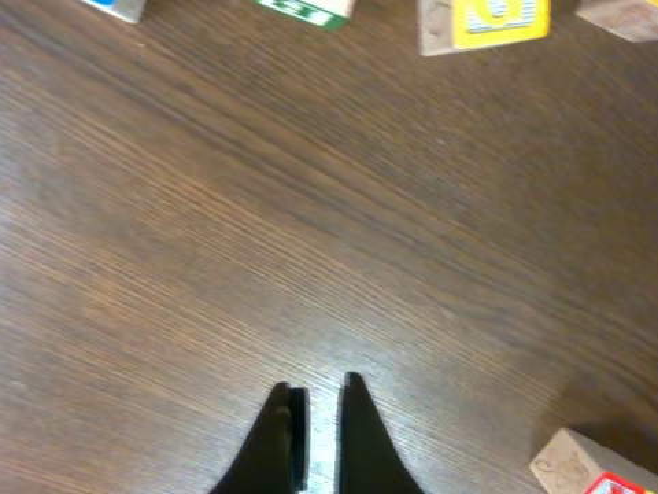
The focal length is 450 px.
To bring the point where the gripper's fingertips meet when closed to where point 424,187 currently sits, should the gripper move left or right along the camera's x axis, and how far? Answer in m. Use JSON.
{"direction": "right", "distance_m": 0.045}

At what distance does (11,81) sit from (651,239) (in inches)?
10.82

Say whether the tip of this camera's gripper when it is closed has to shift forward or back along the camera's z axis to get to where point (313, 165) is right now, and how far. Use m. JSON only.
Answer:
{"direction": "forward", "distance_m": 0.082}

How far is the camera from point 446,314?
208mm

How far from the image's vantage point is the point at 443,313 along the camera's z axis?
208mm

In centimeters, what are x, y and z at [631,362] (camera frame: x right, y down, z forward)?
(15.5, 6.0, 23.5)

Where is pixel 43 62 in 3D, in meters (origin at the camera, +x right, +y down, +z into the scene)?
(-0.100, -0.065, 0.150)

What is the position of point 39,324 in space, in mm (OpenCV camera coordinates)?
(-121, 32, 179)

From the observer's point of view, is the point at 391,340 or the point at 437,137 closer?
the point at 437,137

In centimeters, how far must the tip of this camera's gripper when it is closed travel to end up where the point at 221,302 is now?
10.2

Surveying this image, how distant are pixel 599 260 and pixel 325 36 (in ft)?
0.524

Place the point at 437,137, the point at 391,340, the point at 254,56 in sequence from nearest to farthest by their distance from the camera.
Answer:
1. the point at 254,56
2. the point at 437,137
3. the point at 391,340

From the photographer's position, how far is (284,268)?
188 mm

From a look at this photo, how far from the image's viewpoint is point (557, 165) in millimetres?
194

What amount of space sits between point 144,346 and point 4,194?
3.20 inches

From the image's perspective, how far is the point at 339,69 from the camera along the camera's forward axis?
0.167 meters

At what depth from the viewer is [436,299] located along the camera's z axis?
0.672 feet

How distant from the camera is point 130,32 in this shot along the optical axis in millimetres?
152

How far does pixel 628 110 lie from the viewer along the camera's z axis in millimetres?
191

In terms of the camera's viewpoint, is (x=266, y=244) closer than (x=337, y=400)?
Yes

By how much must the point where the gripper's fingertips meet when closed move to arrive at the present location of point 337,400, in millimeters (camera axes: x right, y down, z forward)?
(10, 39, 119)

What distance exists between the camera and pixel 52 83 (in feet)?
0.500

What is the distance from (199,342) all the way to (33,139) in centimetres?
10.3

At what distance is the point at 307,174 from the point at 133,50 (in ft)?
0.253

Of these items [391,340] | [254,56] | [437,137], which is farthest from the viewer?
[391,340]

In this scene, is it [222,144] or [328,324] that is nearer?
[222,144]

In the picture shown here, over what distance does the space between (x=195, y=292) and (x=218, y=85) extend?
0.084m
